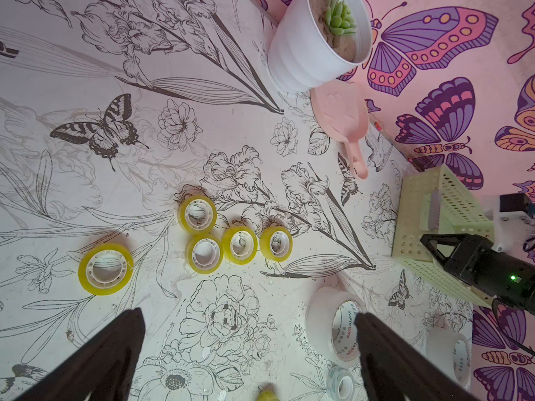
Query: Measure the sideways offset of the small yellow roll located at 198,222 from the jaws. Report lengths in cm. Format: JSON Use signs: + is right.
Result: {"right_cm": -7}
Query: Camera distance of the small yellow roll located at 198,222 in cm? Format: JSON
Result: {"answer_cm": 29}
